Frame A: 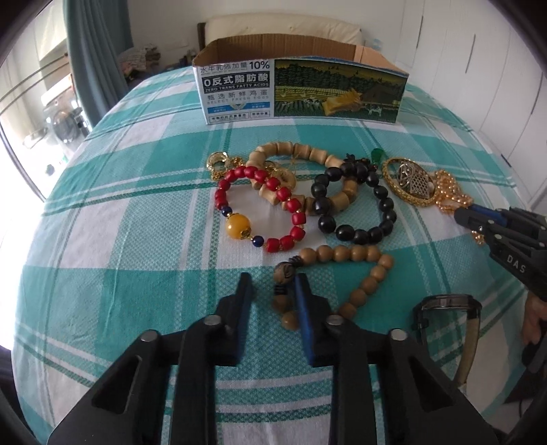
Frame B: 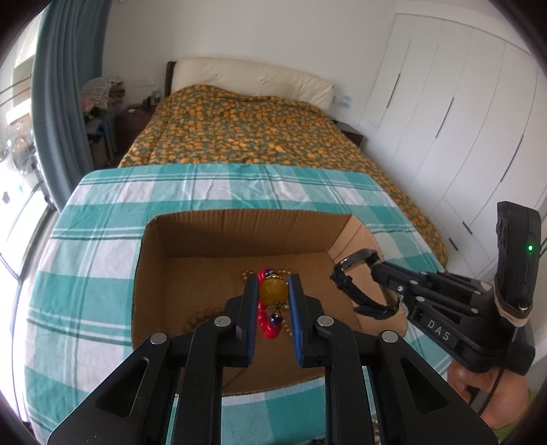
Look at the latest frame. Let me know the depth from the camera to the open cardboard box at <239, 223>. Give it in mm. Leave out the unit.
269
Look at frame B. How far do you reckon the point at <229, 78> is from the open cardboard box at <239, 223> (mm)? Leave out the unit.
1936
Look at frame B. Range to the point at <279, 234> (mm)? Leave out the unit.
302
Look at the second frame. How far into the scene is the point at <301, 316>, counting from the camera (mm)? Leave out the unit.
77
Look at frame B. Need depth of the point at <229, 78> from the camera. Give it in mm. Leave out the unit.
1591
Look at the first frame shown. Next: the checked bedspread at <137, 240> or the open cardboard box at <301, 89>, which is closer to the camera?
checked bedspread
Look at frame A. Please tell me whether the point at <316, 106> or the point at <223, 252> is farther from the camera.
point at <316, 106>
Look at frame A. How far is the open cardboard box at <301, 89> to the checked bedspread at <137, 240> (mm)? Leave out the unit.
232
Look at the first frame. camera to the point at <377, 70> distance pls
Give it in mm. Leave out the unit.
181
